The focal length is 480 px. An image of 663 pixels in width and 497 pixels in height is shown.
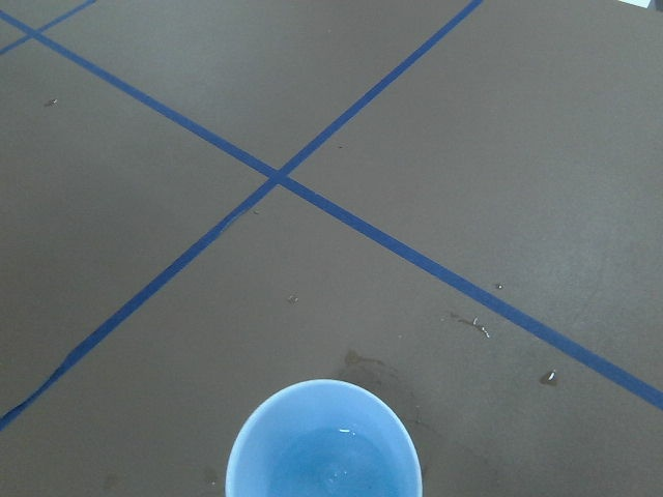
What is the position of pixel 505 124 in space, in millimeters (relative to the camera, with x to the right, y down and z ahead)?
(149, -105, 410)

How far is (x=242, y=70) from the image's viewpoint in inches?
19.07

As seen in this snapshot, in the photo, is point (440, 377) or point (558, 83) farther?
point (558, 83)

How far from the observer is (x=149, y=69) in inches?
19.63

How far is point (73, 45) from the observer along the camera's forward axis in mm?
538

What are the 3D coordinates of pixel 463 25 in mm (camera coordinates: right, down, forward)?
(138, -232, 499)

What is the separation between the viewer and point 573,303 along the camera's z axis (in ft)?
1.02

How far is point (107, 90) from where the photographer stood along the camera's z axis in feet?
1.59

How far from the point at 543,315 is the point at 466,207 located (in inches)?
3.85

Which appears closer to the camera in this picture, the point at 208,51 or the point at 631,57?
the point at 631,57

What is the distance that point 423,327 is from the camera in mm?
309

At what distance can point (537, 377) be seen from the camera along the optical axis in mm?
286

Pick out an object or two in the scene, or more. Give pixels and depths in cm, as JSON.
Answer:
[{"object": "cup", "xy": [324, 447], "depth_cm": 24.9}]

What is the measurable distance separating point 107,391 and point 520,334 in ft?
0.86

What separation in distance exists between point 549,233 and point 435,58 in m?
0.22

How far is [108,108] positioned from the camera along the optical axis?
466mm

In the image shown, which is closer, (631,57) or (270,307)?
(270,307)

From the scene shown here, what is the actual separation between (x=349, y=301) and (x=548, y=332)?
128mm
